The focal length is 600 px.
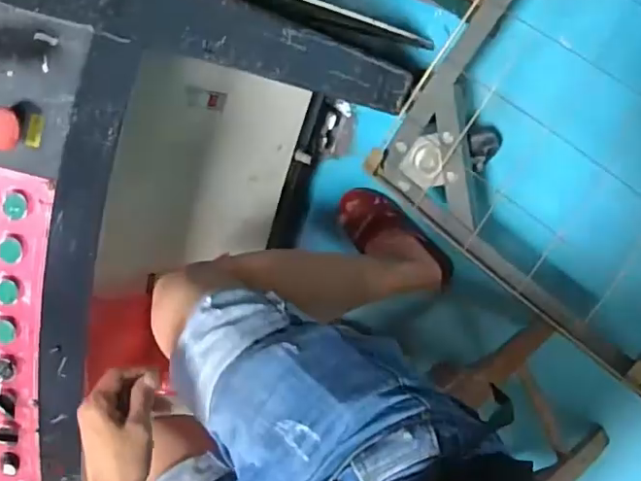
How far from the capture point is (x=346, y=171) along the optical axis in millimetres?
1181

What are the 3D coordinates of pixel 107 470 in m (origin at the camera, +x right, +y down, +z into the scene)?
(-0.187, 0.186, 0.446)

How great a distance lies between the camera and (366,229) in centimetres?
112.5

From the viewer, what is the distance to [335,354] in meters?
0.491

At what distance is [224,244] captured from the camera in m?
1.040

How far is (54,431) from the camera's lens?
2.137ft

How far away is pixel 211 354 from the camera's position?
0.567m

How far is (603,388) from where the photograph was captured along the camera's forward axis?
0.938 meters

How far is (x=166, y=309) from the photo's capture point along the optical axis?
2.402 feet

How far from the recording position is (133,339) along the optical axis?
952 mm
